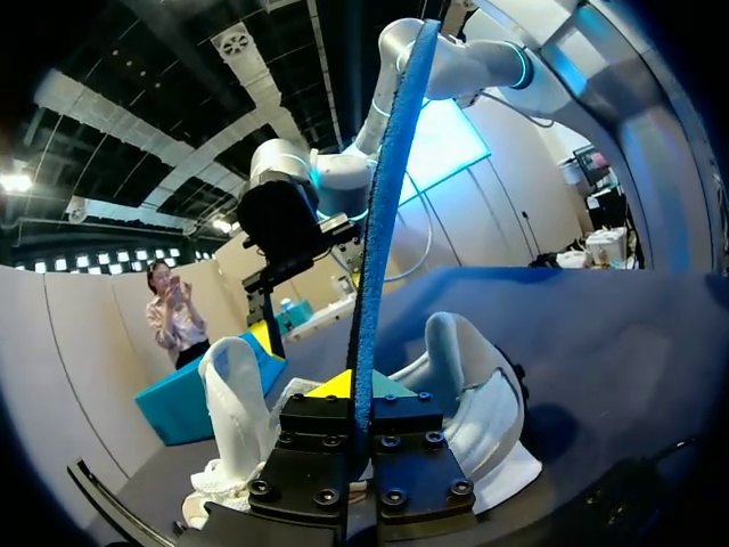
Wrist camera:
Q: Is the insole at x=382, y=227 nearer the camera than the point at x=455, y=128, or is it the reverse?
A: the insole at x=382, y=227
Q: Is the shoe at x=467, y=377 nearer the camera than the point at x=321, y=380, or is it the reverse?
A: the shoe at x=467, y=377
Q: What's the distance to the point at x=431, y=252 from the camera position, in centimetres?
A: 213.2 centimetres
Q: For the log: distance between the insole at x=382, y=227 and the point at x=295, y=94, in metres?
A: 5.212 metres
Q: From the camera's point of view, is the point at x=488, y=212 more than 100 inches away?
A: no
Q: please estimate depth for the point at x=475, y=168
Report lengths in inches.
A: 79.1 inches
